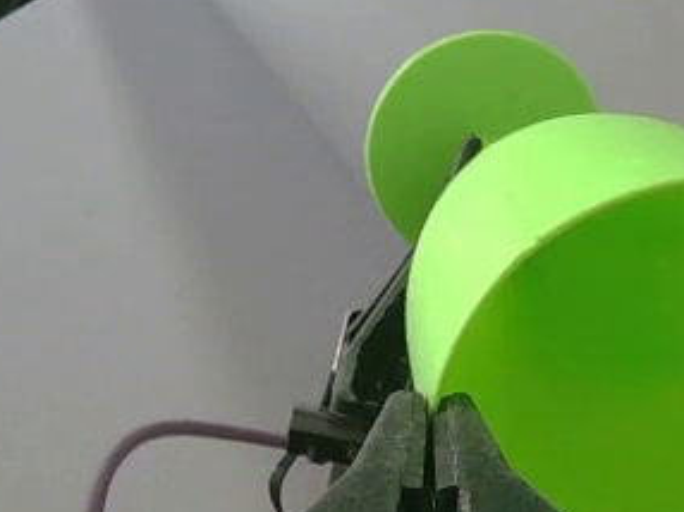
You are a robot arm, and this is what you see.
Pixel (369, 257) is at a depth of 1135 mm.
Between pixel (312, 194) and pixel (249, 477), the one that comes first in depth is pixel (249, 477).
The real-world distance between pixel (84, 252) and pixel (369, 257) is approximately 329 mm.
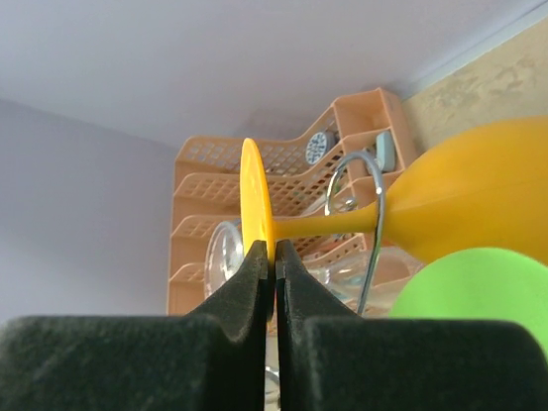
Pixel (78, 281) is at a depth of 734 mm.
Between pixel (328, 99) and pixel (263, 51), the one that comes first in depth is pixel (263, 51).
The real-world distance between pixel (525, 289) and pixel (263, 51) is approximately 547 mm.
